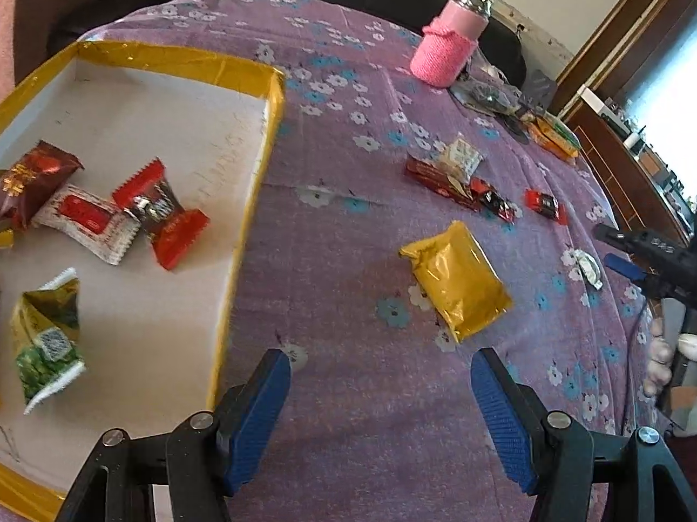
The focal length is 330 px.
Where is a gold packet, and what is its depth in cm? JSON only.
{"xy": [455, 286], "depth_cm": 21.1}
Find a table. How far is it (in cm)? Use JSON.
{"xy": [375, 506], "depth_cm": 13.4}
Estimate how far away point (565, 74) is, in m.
1.330
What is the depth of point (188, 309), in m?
0.147
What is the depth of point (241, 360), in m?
0.149
